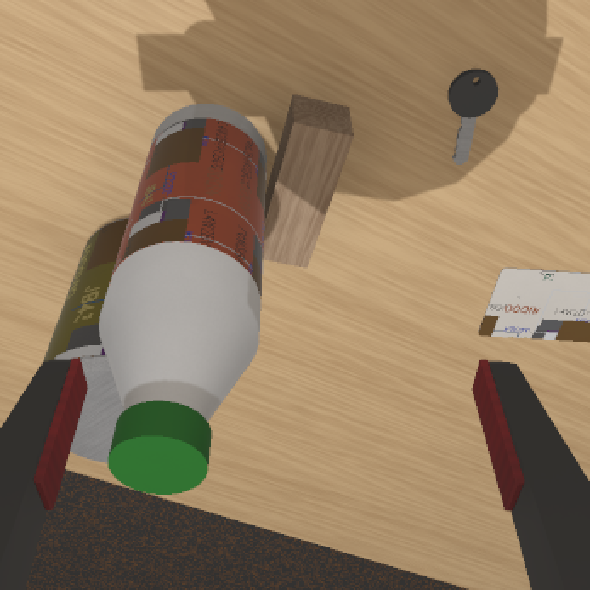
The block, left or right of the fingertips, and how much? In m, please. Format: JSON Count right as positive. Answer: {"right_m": 0.010}
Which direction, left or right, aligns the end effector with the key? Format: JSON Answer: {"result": "right"}
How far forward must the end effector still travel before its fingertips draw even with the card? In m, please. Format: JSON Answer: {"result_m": 0.205}
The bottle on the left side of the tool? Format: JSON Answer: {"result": true}
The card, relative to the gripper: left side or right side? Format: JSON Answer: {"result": "right"}
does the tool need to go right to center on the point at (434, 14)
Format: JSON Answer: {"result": true}
